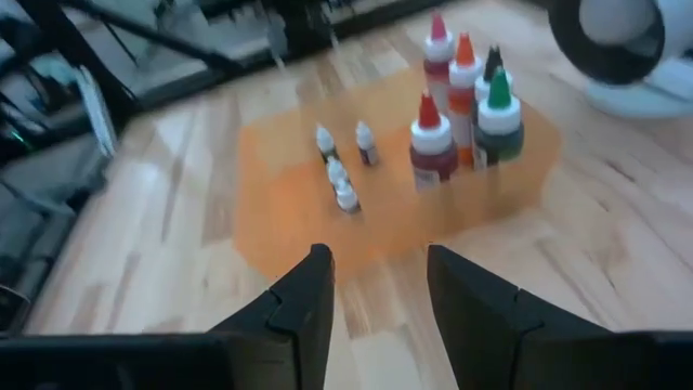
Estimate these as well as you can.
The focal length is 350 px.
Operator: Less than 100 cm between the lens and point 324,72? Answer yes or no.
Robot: Yes
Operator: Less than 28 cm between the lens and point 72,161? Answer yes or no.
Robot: No
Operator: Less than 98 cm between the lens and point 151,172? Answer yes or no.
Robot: Yes
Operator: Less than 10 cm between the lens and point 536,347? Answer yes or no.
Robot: Yes
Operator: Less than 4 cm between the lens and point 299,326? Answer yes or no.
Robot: No
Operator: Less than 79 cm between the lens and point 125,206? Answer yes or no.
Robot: Yes
